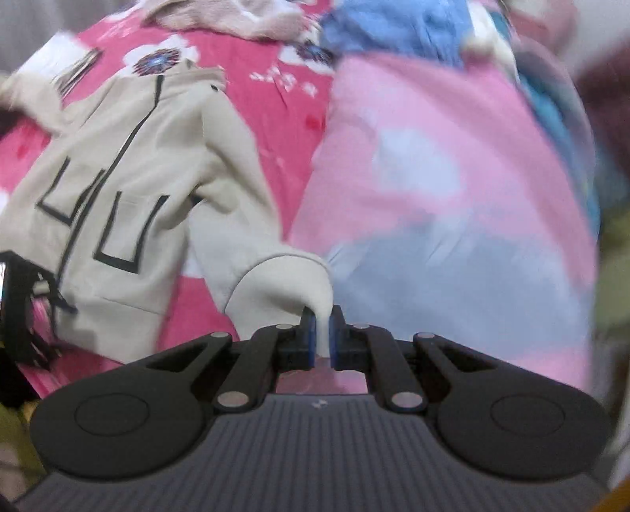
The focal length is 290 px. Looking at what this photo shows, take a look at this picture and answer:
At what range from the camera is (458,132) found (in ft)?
1.145

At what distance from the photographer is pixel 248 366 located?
6.9 centimetres

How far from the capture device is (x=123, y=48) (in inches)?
19.71

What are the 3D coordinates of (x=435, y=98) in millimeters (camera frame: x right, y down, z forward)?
(182, -236, 366)

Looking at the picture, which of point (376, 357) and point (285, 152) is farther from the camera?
point (285, 152)

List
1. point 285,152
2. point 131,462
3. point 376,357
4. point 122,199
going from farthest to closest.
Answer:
point 285,152 > point 122,199 > point 376,357 > point 131,462

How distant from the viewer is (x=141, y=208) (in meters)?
0.283

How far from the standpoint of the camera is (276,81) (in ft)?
1.750

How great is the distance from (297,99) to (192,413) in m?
0.585

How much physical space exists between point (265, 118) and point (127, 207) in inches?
12.30

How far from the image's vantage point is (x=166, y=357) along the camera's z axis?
0.071 meters

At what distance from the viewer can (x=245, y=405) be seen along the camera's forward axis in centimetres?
5.5

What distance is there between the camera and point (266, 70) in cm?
54.2

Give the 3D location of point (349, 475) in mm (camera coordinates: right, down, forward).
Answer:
(6, 36, 37)

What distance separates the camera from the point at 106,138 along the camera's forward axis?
32.8cm

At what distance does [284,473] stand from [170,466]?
0.064 feet

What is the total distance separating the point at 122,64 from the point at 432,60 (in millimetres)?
696

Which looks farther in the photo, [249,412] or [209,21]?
[209,21]

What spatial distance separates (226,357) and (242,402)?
0.087 feet

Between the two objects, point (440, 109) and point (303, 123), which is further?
point (303, 123)

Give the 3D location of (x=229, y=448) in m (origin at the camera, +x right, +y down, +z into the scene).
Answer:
(-0.015, 0.035, 0.042)

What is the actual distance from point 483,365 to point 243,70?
668 mm

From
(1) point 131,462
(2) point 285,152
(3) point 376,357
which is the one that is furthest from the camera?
(2) point 285,152
